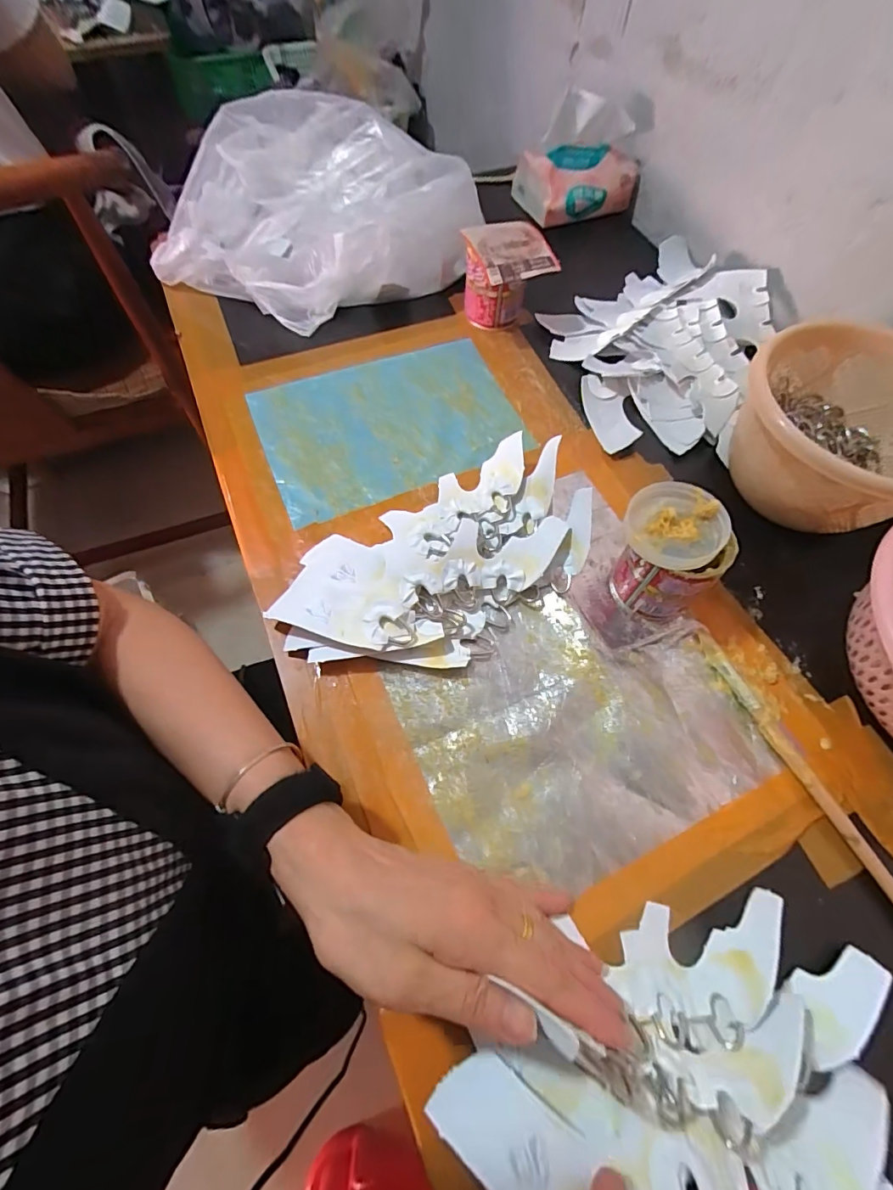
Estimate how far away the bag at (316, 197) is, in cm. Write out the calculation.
Opposite edges: (190, 169), (464, 272)
True span ≈ 31.3 cm
Apparent span = √((464 − 190)² + (272 − 169)²) = 293 px
Focal length ≈ 480 px
Depth = focal length × true span / apparent span = 480 × 31.3 / 293 = 51.3 cm
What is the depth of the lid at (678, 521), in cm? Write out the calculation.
Opposite edges: (623, 525), (731, 525)
True span ≈ 7.4 cm
Apparent span = 731 − 623 = 108 px
Depth = focal length × true span / apparent span = 480 × 7.4 / 108 = 32.9 cm
